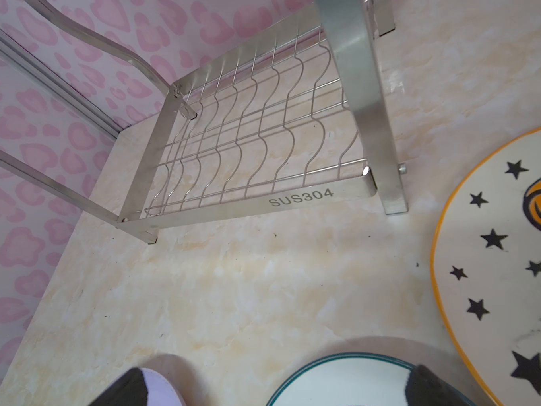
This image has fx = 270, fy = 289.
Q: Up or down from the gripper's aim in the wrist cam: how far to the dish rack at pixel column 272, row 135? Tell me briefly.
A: 27mm up in the wrist view.
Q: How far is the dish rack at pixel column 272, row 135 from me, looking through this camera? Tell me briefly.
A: Roughly 398mm from the viewpoint.
